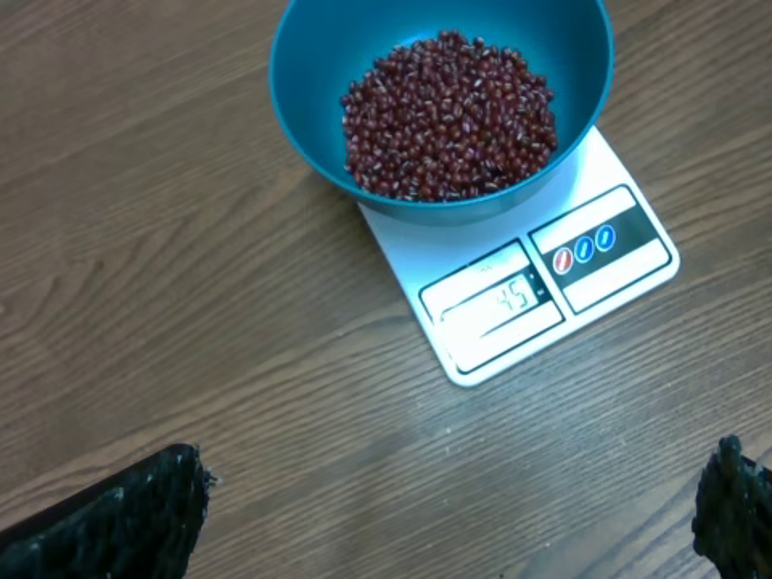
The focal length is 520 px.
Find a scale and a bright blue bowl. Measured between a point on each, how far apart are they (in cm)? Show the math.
Scale: pixel (510, 279), depth ≈ 30.4 cm
Bright blue bowl: pixel (335, 32), depth ≈ 29.2 cm
Offset across the image ≈ 17.0 cm
Depth offset = 30.4 - 29.2 = 1.2 cm
Distance = √(offset across the image² + depth offset²) = √(17.0² + 1.2²) = 17.0 cm
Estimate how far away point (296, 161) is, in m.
0.359
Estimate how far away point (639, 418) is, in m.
0.294
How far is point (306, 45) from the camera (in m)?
0.276
